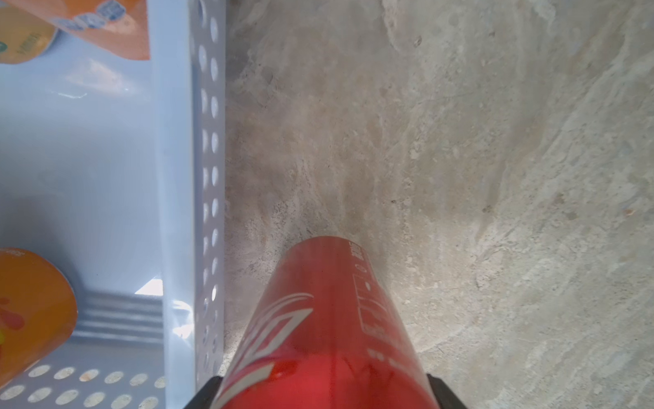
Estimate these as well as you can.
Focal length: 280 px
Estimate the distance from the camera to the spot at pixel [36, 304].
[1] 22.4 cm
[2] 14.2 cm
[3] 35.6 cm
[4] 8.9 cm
2
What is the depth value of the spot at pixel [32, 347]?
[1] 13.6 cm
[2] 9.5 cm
1
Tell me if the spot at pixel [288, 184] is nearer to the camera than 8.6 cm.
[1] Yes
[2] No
2
